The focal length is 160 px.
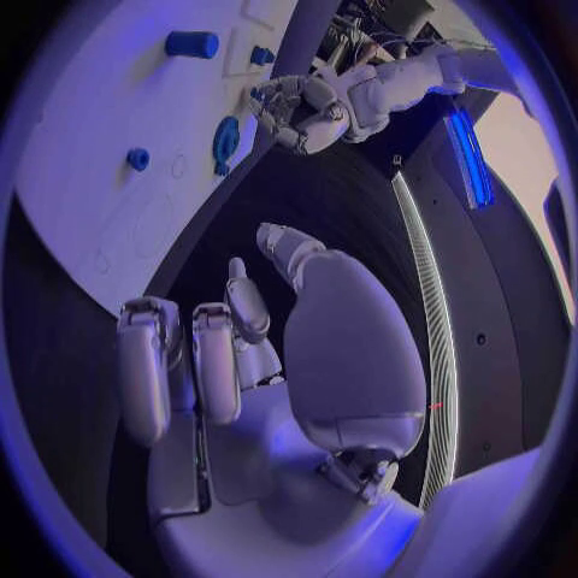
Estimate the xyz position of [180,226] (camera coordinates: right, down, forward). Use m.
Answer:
(-0.158, -0.073, 0.207)

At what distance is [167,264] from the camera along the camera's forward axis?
0.226 m

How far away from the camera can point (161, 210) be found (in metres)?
0.151

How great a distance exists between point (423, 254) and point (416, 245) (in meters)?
0.167

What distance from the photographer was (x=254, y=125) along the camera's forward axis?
29.5 centimetres

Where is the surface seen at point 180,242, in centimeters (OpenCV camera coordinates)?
(-18.4, -6.3, 24.4)

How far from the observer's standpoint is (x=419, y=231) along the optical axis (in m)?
1.831

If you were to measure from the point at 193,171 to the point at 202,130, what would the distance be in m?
0.047

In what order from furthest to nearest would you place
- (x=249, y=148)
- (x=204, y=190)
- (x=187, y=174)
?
(x=249, y=148)
(x=204, y=190)
(x=187, y=174)

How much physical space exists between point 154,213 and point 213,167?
0.427 ft

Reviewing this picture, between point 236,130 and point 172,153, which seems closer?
point 172,153

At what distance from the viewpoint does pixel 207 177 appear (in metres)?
0.222

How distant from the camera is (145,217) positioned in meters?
0.127

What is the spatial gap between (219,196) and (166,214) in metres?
0.189

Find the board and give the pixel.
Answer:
(86, 158)

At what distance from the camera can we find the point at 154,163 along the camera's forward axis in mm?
108

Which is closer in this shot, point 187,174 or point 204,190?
point 187,174

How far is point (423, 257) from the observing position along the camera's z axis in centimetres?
170.9
